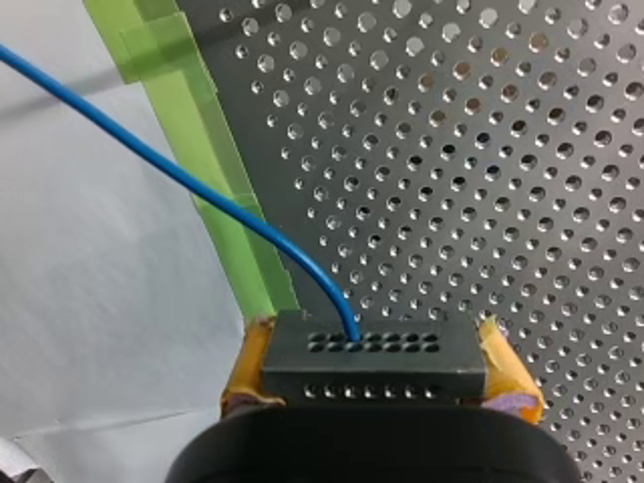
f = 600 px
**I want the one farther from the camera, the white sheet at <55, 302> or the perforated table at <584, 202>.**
The white sheet

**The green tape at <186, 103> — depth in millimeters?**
362 millimetres

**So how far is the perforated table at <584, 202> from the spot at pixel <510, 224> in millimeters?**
43 millimetres

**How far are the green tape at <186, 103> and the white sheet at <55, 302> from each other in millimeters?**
198 millimetres

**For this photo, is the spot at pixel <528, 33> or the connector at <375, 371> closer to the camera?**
The connector at <375, 371>

